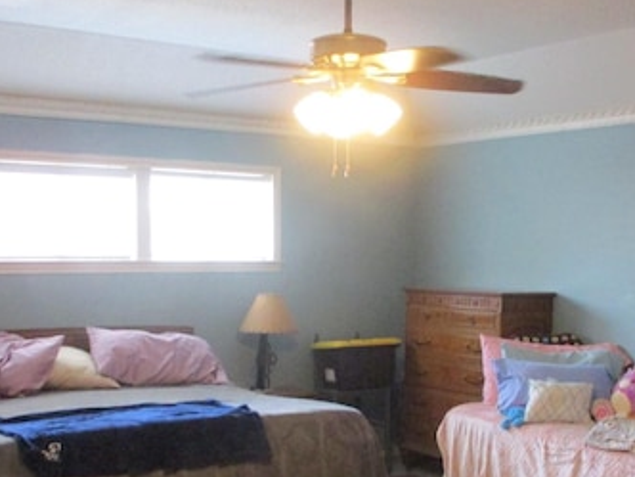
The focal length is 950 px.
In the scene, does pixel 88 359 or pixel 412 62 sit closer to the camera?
pixel 412 62

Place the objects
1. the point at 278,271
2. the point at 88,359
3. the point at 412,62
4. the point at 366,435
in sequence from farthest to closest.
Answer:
the point at 278,271
the point at 88,359
the point at 366,435
the point at 412,62

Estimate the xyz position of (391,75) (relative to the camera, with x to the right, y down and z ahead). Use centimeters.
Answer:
(26, -56, 335)

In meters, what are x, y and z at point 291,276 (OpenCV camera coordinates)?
(-0.17, 0.26, 6.42)

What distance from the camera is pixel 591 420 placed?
15.7ft

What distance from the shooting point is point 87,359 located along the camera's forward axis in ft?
17.1

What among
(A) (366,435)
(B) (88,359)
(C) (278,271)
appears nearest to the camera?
(A) (366,435)

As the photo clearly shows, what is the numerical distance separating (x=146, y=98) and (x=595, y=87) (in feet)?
8.39

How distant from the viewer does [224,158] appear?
6.18 meters

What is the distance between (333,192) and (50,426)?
3223 millimetres

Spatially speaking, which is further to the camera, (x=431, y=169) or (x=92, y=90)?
(x=431, y=169)

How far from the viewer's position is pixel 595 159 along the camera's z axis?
564cm

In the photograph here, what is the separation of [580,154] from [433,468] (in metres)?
2.26

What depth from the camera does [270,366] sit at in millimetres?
6249

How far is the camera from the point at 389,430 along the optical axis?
6332 millimetres

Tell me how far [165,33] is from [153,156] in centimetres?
128

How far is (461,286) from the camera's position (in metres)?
6.56

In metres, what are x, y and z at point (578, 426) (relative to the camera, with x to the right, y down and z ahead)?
(1.32, 0.95, 4.69)

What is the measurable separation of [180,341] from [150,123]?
137cm

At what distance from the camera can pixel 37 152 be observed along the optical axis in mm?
5504

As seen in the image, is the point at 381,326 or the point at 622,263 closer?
the point at 622,263

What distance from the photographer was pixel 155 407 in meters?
4.31

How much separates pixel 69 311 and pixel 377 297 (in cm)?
222
